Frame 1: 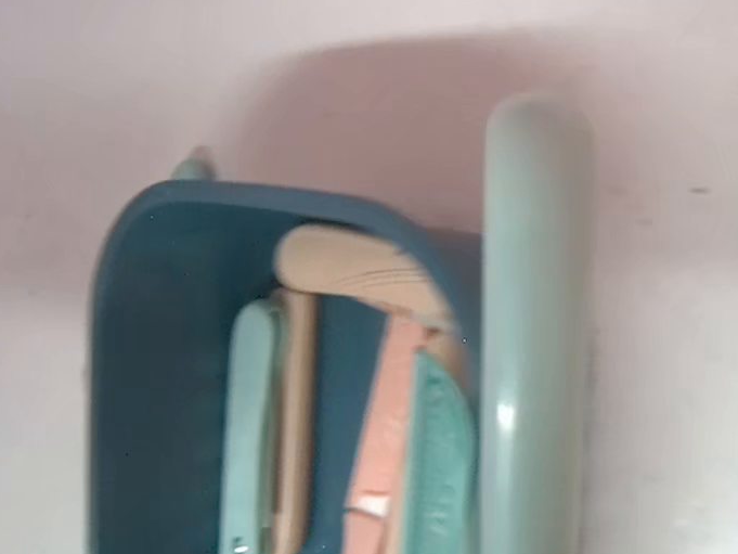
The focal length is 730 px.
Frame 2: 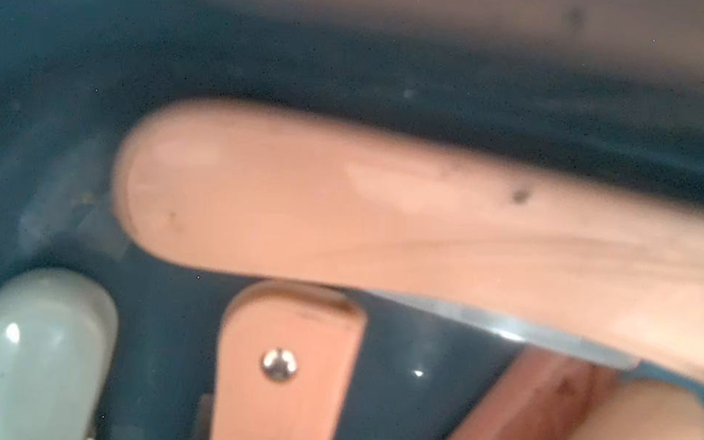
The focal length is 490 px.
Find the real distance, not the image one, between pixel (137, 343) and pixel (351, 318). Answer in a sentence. It's about 0.039 metres.
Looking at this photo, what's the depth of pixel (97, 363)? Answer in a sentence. The depth is 0.074 metres.
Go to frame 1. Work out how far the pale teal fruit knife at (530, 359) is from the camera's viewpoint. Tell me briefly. Roughly 0.082 metres from the viewpoint.
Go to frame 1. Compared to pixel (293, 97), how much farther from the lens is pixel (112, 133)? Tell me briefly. Looks like 0.094 metres.
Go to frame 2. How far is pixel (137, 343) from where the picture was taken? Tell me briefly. 0.082 metres or so.
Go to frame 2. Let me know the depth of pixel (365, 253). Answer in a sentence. It's about 0.067 metres away.
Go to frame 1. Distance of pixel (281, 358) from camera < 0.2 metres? No
